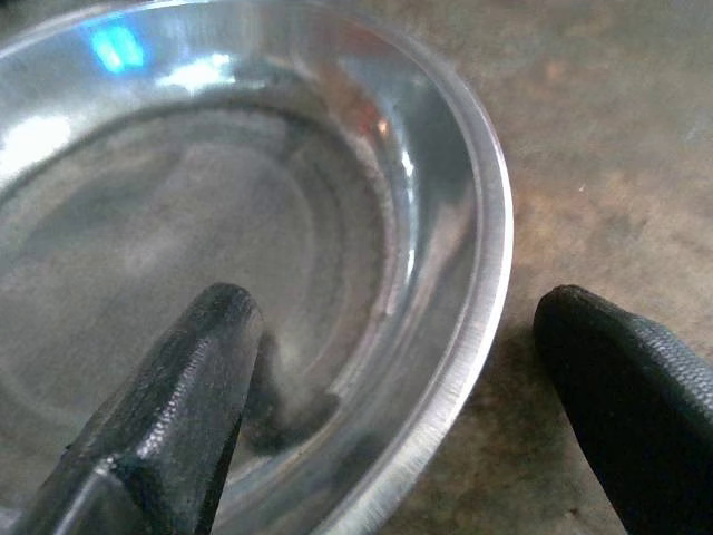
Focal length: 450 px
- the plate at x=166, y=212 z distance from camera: 5.7 inches
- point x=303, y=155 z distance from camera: 5.9 inches
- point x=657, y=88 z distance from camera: 5.9 inches
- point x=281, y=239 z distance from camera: 5.3 inches
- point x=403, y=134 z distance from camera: 5.3 inches
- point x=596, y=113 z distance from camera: 5.8 inches
